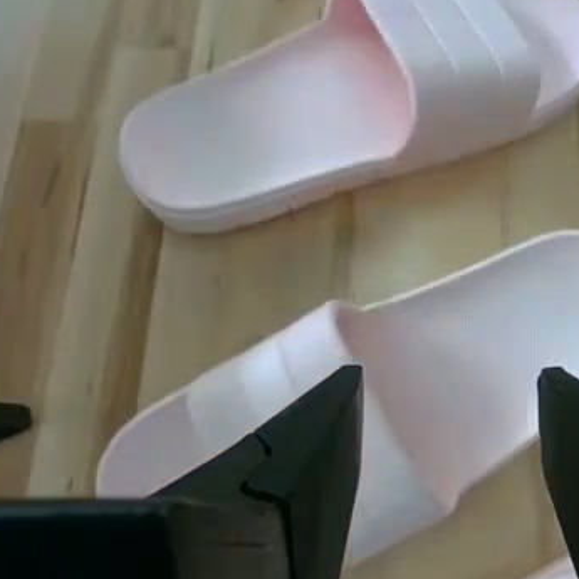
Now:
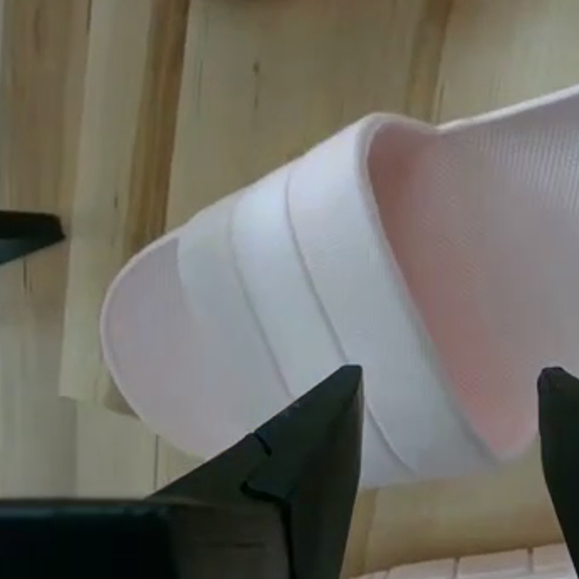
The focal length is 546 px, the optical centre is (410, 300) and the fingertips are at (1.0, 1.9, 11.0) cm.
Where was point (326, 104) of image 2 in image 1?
[270, 307]
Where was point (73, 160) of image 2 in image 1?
[49, 356]
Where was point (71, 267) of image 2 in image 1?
[37, 451]
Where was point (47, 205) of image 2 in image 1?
[17, 397]
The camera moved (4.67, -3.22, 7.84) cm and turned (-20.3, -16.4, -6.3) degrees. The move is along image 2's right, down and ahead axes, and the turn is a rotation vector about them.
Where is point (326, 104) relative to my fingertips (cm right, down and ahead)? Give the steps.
Match in image 1: (270, 307)
Lens distortion: small
Without the rotation = (270, 307) rotated by (20.3, 16.4, 6.3) degrees = (438, 100)
Parallax in x = 438 - 326 = 112 px
Pixels from centre = 438 - 410 = 28 px
Depth = (focal length * move right - pixels from centre * move ahead) / parallax = (546 * 4.67 - 28 * 7.84) / 112 = (2549.82 - 219.52) / 112 = 2330.3 / 112 = 20.8 cm
Right of the camera = (x - centre x) * depth / focal length = (326 - 410) * 20.8 / 546 = -3.2 cm
Down from the camera = (y - centre y) * depth / focal length = (104 - 300) * 20.8 / 546 = -7.5 cm
Offset = (right, down, depth) - fingertips = (-3.2, -7.5, 20.8) - (1.0, 1.9, 11.0) = (-4.2, -9.4, 9.8) cm
Between the fingers? no
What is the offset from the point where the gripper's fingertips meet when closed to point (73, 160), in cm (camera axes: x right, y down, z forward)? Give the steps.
Match in image 1: (49, 356)
Lens distortion: small
Without the rotation = (49, 356) rotated by (20.3, 16.4, 6.3) degrees = (241, 135)
Parallax in x = 241 - 73 = 168 px
Pixels from centre = 241 - 410 = -169 px
Depth = (focal length * move right - pixels from centre * move ahead) / parallax = (546 * 4.67 - (-169) * 7.84) / 168 = (2549.82 - (-1324.96)) / 168 = 3874.78 / 168 = 23.1 cm
Right of the camera ~ -14.5 cm
Down from the camera ~ -6.0 cm
Offset = (right, down, depth) - fingertips = (-14.5, -6.0, 23.1) - (1.0, 1.9, 11.0) = (-15.5, -7.9, 12.1) cm
Between the fingers? no
